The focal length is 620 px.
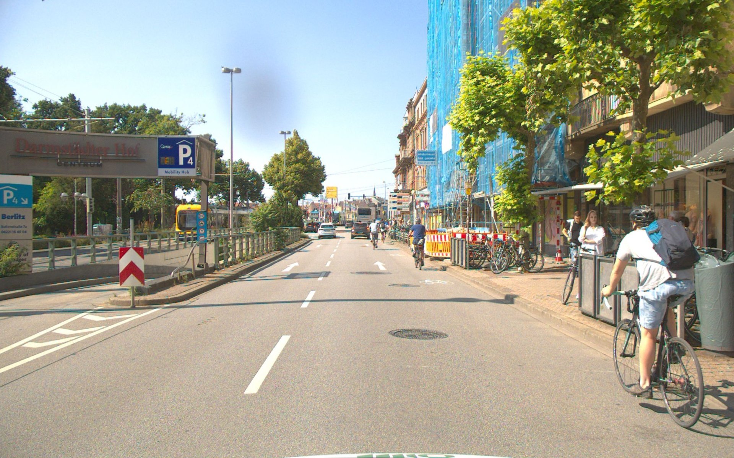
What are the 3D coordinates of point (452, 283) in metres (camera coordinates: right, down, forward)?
(2.11, 1.48, 16.42)

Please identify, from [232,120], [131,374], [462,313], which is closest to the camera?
[131,374]

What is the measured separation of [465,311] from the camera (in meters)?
11.4

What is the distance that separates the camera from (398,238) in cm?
4899

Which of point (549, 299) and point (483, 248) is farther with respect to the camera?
point (483, 248)

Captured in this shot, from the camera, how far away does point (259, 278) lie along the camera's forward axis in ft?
61.7

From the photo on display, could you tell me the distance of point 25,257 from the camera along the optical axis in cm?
1643

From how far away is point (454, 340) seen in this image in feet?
27.3

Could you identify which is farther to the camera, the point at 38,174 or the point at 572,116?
the point at 572,116

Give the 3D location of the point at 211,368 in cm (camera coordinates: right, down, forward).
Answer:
(-175, 148, 666)

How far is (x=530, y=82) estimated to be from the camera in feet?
41.1

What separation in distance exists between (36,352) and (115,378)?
2.27 metres

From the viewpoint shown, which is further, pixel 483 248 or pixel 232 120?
pixel 232 120

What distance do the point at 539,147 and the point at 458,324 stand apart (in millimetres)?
14006

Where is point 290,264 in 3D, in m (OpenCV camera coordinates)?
(-3.32, 1.49, 24.75)

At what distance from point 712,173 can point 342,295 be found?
9053 millimetres

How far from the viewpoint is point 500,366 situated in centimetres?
683

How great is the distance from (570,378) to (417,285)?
956 centimetres

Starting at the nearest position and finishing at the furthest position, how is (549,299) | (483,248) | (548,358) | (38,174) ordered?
(548,358) < (549,299) < (38,174) < (483,248)

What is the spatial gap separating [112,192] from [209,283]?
46.8 m

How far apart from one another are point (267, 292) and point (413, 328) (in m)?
6.12

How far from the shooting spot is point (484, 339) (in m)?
8.49

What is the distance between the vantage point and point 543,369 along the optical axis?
22.4ft
